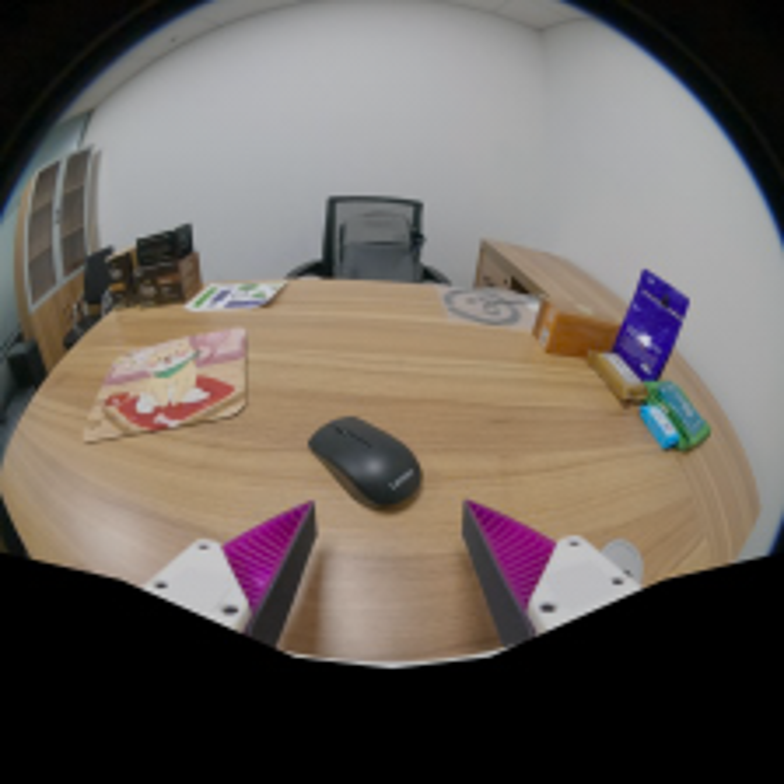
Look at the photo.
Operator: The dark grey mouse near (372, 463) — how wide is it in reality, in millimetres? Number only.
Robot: 55
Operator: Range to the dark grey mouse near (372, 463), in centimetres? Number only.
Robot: 23.5
